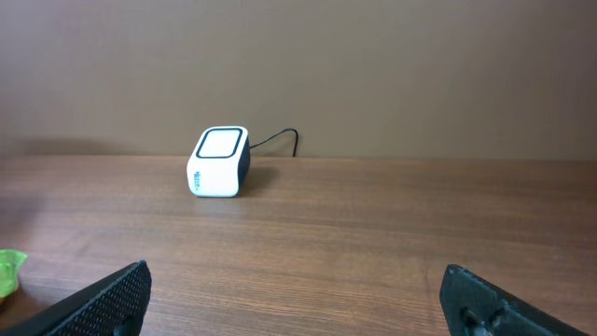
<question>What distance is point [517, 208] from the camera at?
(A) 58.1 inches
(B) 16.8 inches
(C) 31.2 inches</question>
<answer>(B)</answer>
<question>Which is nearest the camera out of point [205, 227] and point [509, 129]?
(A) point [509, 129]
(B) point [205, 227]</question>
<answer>(B)</answer>
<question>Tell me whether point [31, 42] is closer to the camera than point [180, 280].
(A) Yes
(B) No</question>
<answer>(B)</answer>
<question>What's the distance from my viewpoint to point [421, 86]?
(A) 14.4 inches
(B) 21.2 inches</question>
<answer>(B)</answer>
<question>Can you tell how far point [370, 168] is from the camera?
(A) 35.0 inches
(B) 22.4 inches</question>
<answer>(B)</answer>
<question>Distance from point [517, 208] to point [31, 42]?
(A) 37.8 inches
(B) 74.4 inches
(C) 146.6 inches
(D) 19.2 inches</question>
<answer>(A)</answer>
